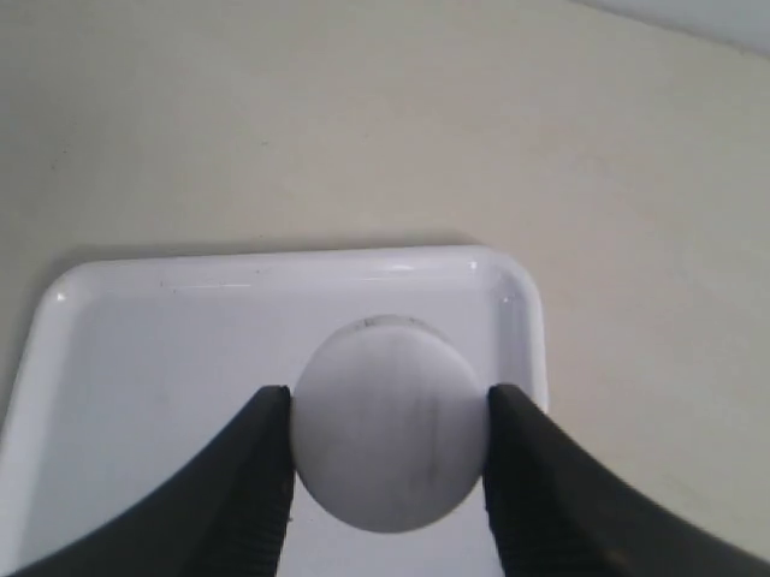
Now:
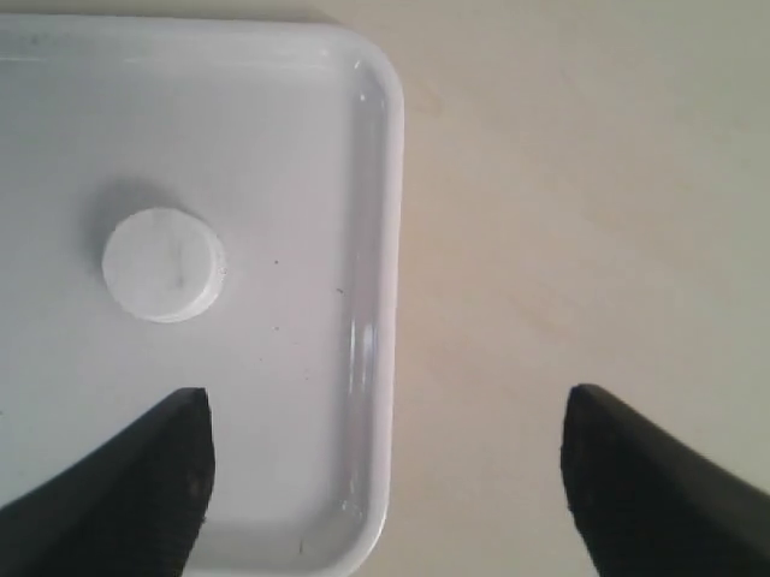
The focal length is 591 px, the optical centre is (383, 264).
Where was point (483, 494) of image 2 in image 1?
out of view
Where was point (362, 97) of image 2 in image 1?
[505, 300]
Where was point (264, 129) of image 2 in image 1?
[427, 328]
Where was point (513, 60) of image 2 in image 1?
[632, 262]
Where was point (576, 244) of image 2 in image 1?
[716, 421]
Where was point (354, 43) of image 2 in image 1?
[496, 258]
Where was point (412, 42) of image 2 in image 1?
[543, 253]
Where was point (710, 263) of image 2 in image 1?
out of view
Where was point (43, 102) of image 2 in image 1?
[263, 316]
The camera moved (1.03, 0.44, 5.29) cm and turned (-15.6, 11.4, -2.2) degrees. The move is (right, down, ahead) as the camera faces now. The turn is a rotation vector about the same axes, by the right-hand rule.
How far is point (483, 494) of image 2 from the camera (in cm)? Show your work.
Same point in image 1: out of view, so can't triangulate
Depth ~ 21.2 cm
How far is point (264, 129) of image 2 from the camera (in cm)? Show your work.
Same point in image 1: (427, 328)
Lens distortion: small
With the camera's turn undone = (427, 328) rotated by (15.6, -11.4, 2.2) degrees = (309, 165)
Parallax in x = 309 - 264 = 45 px
Pixels from centre = 309 - 383 = -74 px
Depth = (focal length * move right - pixels from centre * move ahead) / parallax = (591 * 1.03 - (-74) * 5.29) / 45 = (608.73 - (-391.46)) / 45 = 1000.19 / 45 = 22.2 cm
